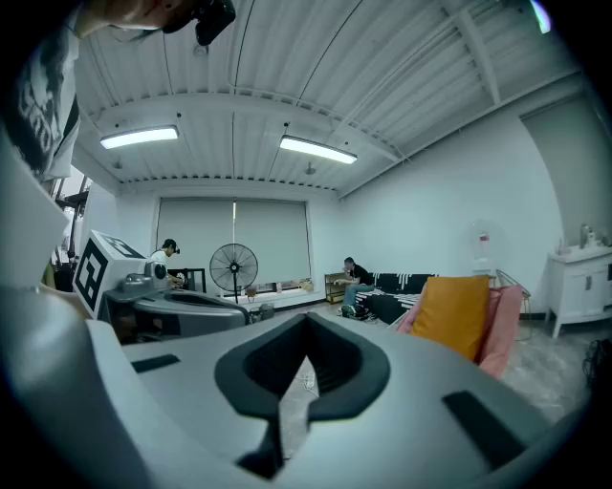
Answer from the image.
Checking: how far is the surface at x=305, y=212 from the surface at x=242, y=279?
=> ~2.2 m.
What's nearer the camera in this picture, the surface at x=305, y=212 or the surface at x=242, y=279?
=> The surface at x=242, y=279.
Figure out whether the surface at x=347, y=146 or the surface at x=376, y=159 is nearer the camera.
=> The surface at x=347, y=146.
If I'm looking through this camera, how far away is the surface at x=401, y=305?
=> ~1.7 m.
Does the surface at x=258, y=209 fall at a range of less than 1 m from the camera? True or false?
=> False.
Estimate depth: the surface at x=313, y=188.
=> ~3.5 m.
